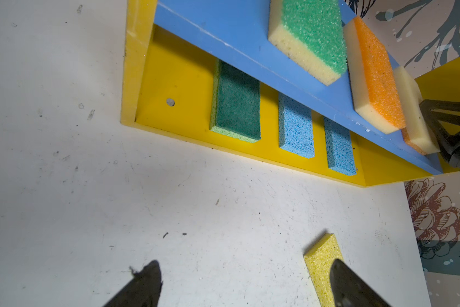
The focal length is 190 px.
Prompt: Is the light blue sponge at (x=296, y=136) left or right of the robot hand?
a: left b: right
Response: b: right

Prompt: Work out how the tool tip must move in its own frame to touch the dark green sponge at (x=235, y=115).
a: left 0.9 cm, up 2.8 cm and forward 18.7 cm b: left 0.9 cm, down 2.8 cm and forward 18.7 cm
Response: a: left 0.9 cm, up 2.8 cm and forward 18.7 cm

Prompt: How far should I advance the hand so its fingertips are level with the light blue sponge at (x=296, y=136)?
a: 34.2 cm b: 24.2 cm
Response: b: 24.2 cm

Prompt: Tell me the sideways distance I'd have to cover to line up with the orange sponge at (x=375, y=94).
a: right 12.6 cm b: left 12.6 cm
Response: a: right 12.6 cm

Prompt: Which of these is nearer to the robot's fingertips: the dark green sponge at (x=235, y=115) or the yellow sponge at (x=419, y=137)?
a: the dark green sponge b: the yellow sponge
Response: a: the dark green sponge

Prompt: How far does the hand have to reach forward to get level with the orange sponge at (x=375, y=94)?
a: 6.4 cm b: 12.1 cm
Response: b: 12.1 cm

